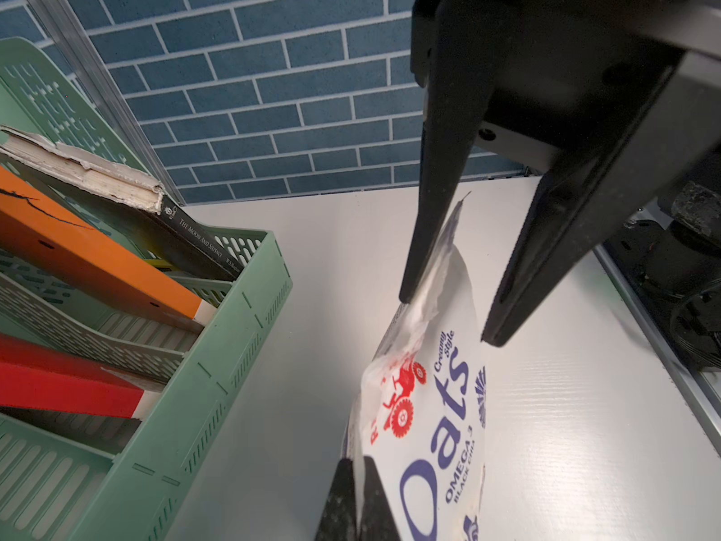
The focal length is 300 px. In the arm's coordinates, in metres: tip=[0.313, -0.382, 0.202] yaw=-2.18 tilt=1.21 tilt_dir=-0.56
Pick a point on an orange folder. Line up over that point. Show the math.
Orange folder: pixel (51, 231)
Where the gripper would land: (355, 461)
Offset right in the image ≈ -0.170 m
Offset up in the image ≈ 0.112 m
Image right, in the arm's axes = (cos(yaw), sin(yaw)) = (cos(-2.18), sin(-2.18)) = (-0.572, -0.820)
Image up, in the arm's axes = (-sin(yaw), cos(yaw)) = (0.820, -0.572)
Move = offset right × image right + offset up × image up = -0.170 × (-0.572, -0.820) + 0.112 × (0.820, -0.572) = (0.189, 0.075) m
Goal = tip + move = (0.313, -0.382) + (0.189, 0.075) = (0.502, -0.307) m
Length of the move = √(0.189² + 0.075²) = 0.203 m
Lined up before moving (within 0.02 m)? 0.203 ≥ 0.02, so no
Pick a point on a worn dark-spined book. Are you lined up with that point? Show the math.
Worn dark-spined book: pixel (114, 190)
Where the gripper would land: (355, 461)
Offset right in the image ≈ -0.169 m
Offset up in the image ≈ 0.167 m
Image right, in the arm's axes = (cos(yaw), sin(yaw)) = (cos(-2.18), sin(-2.18)) = (-0.572, -0.820)
Image up, in the arm's axes = (-sin(yaw), cos(yaw)) = (0.820, -0.572)
Move = offset right × image right + offset up × image up = -0.169 × (-0.572, -0.820) + 0.167 × (0.820, -0.572) = (0.234, 0.043) m
Goal = tip + move = (0.313, -0.382) + (0.234, 0.043) = (0.547, -0.339) m
Length of the move = √(0.234² + 0.043²) = 0.238 m
Lined up (within 0.02 m)? 0.238 ≥ 0.02, so no
